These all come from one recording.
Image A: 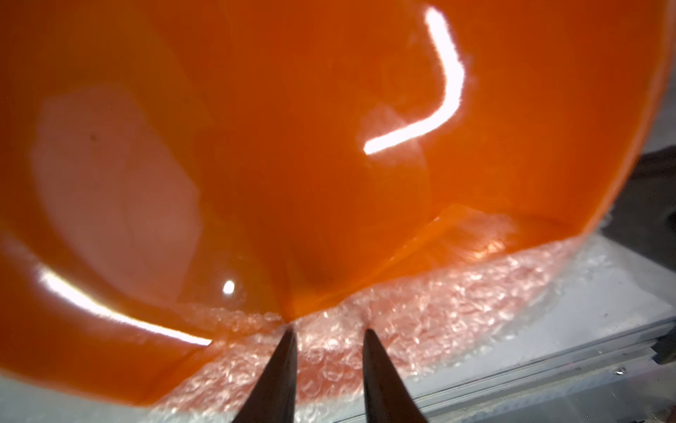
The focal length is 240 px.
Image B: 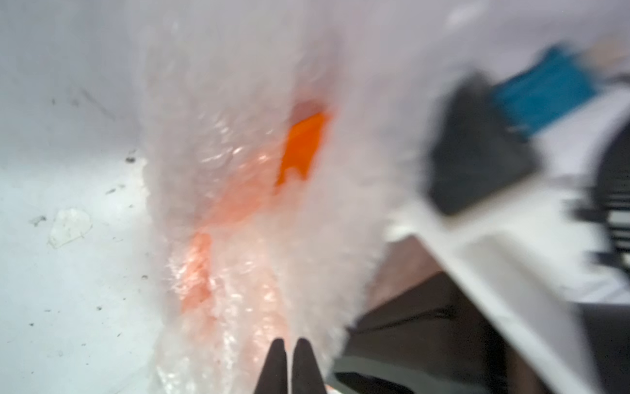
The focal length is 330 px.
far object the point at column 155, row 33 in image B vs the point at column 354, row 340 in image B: The point at column 354, row 340 in image B
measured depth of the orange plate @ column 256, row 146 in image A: 59 millimetres
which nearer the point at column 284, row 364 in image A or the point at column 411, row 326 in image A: The point at column 284, row 364 in image A
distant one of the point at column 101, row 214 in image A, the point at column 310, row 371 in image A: The point at column 310, row 371 in image A
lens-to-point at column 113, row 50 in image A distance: 48 millimetres
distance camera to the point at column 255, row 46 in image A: 50 millimetres
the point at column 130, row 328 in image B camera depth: 149 millimetres
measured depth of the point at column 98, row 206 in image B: 115 millimetres
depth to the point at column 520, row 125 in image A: 60 millimetres
